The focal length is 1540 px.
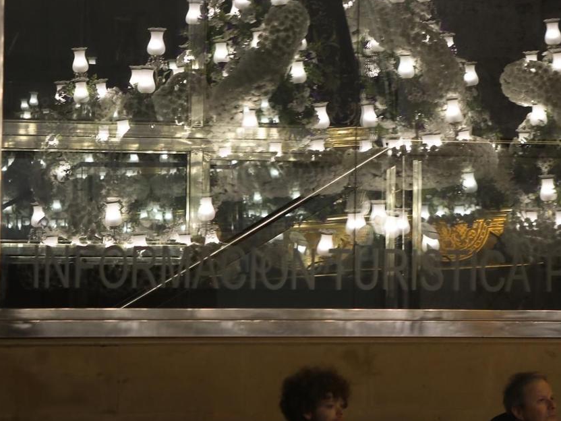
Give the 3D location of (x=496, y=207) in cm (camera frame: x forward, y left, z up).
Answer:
(684, -96, 1)

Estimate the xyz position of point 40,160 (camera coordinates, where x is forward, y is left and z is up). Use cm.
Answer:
(636, 99, 20)

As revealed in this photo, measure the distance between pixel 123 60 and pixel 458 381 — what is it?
1.95 meters

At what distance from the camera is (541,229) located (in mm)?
6851

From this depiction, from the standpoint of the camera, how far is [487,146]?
6.83 meters

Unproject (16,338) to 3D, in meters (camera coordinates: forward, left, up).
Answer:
(6.27, 1.07, -0.52)

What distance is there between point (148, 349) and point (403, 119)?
60.2 inches

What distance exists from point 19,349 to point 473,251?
2034mm

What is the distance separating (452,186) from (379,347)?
814 millimetres

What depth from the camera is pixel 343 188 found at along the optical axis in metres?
6.69

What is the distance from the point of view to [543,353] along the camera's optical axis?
21.8 ft

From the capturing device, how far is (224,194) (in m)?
6.54

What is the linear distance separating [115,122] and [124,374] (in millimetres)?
1050

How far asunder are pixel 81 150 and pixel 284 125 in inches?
35.0

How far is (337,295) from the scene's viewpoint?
6.67 m

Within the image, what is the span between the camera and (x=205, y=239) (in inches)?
257

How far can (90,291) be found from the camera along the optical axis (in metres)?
6.44

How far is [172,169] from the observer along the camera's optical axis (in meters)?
6.48
